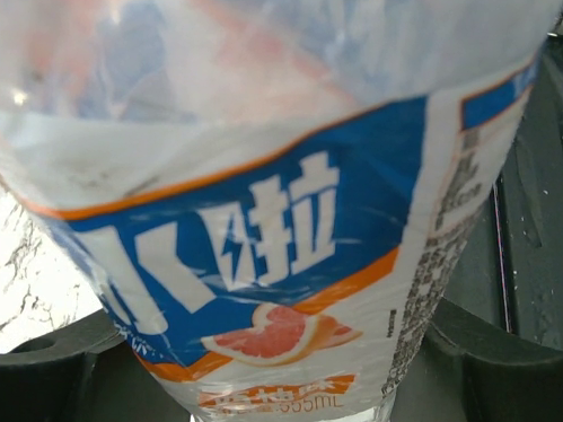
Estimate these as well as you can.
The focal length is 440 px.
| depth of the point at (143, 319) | 6.8 centimeters |
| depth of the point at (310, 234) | 5.4 centimeters |
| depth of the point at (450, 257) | 6.5 centimeters |
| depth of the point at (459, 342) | 7.4 centimeters |
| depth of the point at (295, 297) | 6.2 centimeters |
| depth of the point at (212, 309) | 6.4 centimeters |
